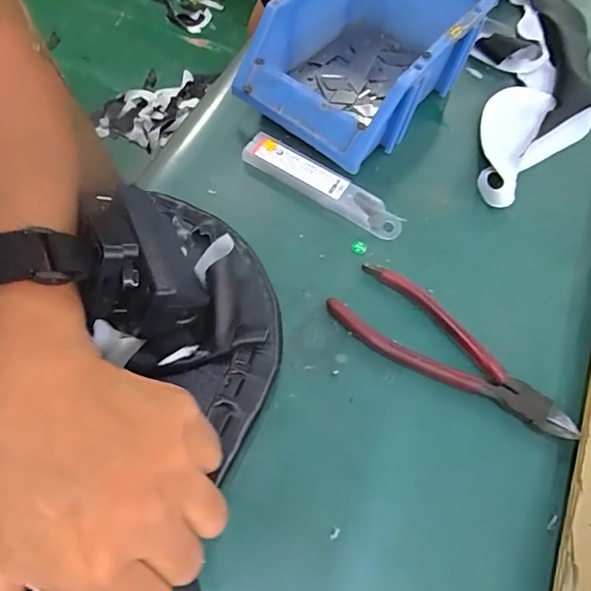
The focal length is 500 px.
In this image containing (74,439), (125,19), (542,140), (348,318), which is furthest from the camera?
(125,19)

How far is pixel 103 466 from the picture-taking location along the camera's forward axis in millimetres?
169

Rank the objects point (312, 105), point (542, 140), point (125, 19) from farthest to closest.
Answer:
point (125, 19)
point (542, 140)
point (312, 105)

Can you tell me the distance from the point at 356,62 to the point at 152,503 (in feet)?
1.280

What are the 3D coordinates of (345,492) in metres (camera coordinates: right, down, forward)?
(0.026, 0.105, 0.280)

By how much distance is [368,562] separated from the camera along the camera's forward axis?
268mm

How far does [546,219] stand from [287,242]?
19.7 cm

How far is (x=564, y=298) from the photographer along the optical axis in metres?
0.352

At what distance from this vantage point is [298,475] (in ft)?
0.926

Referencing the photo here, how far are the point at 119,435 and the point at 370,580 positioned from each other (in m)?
0.161

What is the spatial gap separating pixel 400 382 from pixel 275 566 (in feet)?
0.398

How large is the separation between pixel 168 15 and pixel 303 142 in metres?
1.390

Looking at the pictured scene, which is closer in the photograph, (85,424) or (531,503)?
(85,424)

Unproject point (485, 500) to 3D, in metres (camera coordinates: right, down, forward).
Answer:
(0.101, 0.109, 0.283)

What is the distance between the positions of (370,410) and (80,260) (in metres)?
0.184

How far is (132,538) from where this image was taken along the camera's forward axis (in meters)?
0.168

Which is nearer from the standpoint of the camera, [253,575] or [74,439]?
[74,439]

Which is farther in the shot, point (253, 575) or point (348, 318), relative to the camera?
point (348, 318)

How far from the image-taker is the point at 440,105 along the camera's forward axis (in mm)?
424

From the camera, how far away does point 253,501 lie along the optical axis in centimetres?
27.4

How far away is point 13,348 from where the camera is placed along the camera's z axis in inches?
6.85

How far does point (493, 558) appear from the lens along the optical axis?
10.69 inches

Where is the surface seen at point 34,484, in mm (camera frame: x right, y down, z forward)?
(-83, 60, 161)
